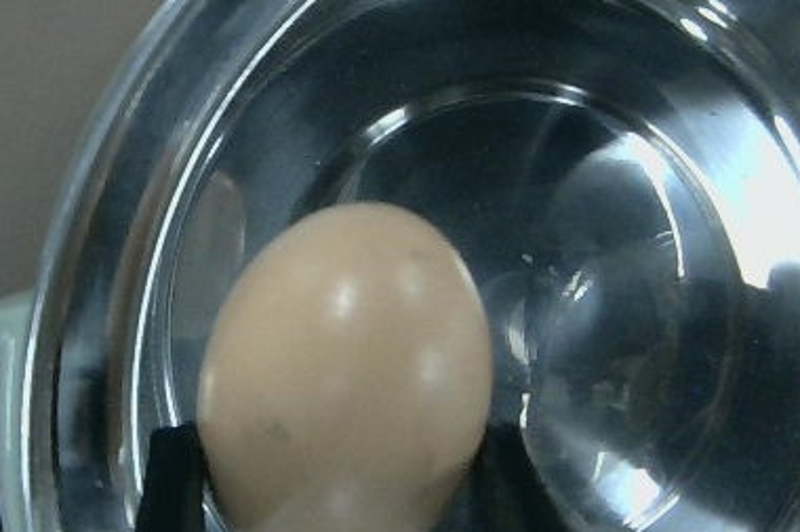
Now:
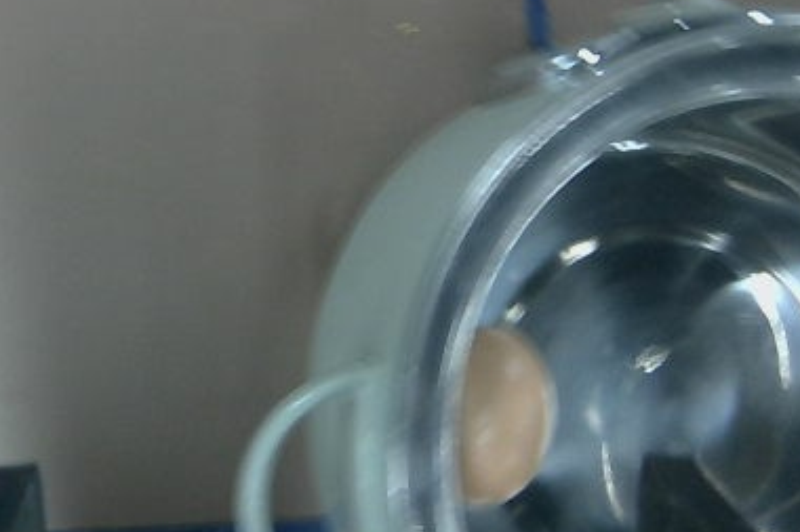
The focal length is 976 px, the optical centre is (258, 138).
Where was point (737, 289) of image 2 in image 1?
[605, 154]
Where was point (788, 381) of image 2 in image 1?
[676, 271]
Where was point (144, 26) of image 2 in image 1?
out of view
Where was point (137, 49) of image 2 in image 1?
out of view
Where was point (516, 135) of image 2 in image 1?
out of view
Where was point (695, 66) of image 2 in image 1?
out of view
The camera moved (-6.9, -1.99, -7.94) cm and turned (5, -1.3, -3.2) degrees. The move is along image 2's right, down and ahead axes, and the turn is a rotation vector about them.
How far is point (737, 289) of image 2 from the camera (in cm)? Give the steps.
In image 1: (605, 154)
Lens distortion: small
With the camera's turn undone = (605, 154) rotated by (-5, 1.3, 3.2) degrees = (629, 260)
Disparity in x = 629 - 737 = -108 px
Pixels from centre = 629 - 258 = 371 px
Depth = (focal length * move right - pixels from centre * move ahead) / disparity = (976 * (-6.9) - 371 * (-7.94)) / (-108) = (-6734.4 - (-2945.74)) / (-108) = -3788.66 / (-108) = 35.1 cm
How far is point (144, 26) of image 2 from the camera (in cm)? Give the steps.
In image 1: out of view, so can't triangulate
Depth ≈ 38.0 cm
